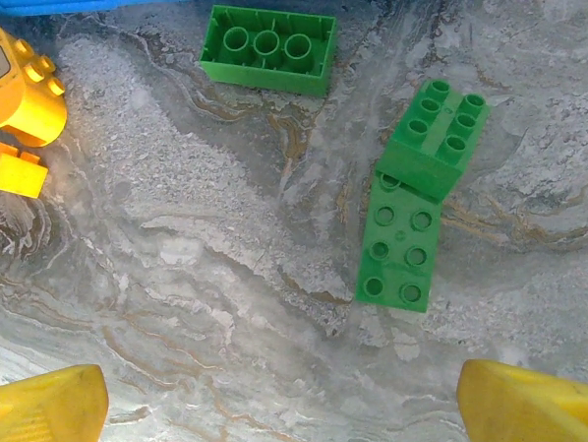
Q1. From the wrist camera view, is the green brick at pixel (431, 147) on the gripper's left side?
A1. No

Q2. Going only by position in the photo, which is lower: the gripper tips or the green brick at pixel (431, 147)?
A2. The gripper tips

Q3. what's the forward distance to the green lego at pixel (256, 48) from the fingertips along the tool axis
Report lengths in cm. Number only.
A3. 14.1

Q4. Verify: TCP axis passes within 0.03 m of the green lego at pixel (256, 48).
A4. No

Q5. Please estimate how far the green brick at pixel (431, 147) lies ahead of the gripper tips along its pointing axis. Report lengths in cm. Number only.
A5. 8.6

